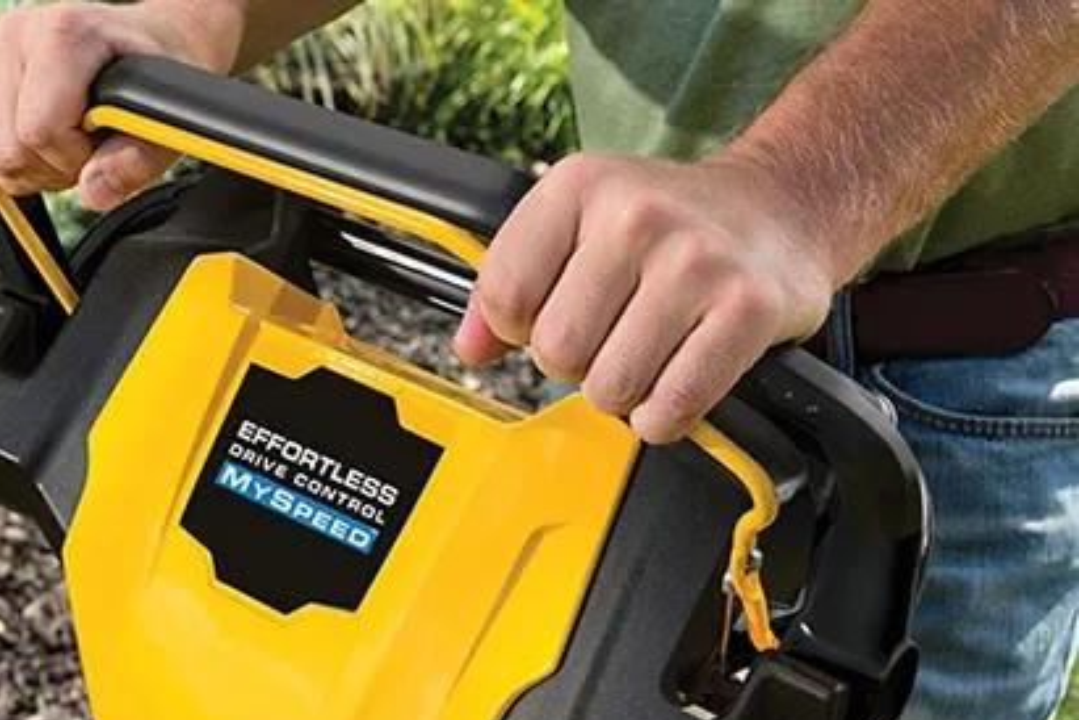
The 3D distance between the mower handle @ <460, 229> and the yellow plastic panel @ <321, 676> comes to 0.156 metres.
